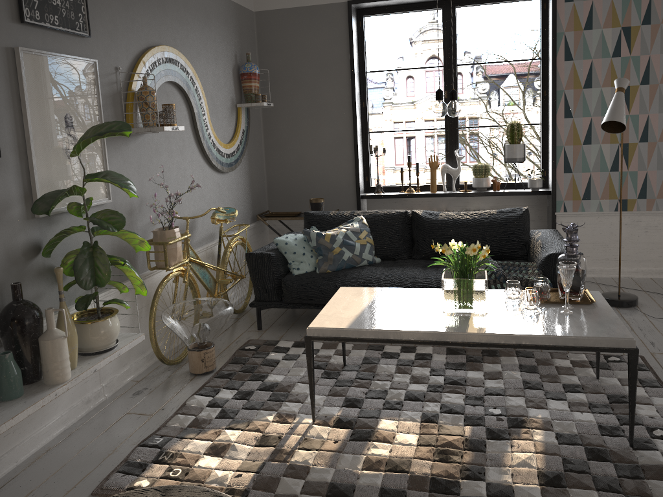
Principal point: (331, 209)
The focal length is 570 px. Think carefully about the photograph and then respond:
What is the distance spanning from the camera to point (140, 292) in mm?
2985

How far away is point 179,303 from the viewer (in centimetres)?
354

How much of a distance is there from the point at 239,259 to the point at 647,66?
3891 mm

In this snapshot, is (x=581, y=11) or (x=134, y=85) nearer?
(x=134, y=85)

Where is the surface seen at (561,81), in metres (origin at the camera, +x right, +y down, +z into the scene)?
(2.01, -1.12, 5.03)

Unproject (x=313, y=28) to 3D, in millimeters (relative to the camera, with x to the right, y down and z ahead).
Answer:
(-170, -1734, 5480)

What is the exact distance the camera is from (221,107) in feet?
15.9

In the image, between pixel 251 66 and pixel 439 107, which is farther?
pixel 251 66

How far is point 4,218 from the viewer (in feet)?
8.50

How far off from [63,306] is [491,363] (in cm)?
237

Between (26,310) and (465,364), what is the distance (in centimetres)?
237

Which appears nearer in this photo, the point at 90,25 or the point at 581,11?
the point at 90,25

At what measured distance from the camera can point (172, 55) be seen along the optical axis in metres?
3.99

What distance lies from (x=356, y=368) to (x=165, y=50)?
245 cm

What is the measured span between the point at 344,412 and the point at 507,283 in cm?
108

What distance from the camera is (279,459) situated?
251 centimetres

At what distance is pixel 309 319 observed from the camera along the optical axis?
442 centimetres

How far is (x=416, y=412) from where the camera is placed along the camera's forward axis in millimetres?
2858

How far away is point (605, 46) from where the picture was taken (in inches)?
193

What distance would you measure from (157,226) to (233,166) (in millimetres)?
1278

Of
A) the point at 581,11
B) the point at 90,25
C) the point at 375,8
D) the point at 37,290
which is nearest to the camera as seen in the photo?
the point at 37,290

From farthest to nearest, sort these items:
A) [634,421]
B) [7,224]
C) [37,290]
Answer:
1. [37,290]
2. [7,224]
3. [634,421]

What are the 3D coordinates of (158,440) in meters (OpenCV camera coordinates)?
(-0.82, 1.09, 2.71)
